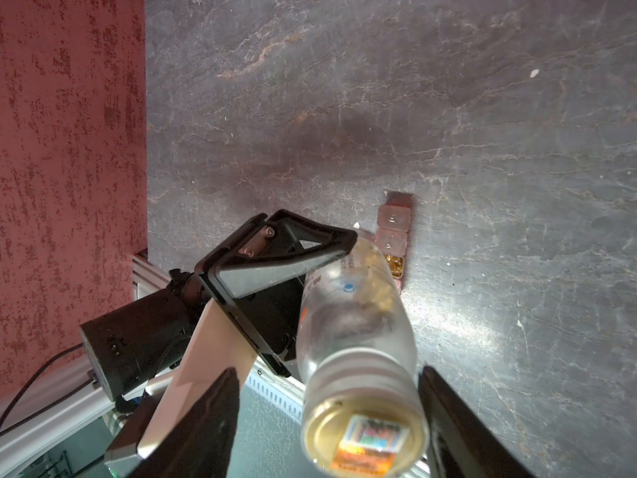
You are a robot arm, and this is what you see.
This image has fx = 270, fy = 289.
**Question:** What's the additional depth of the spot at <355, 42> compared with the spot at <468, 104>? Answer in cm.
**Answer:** 4.7 cm

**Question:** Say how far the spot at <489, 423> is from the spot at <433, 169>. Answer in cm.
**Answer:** 30.7 cm

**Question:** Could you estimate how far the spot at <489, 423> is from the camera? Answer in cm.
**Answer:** 33.9 cm

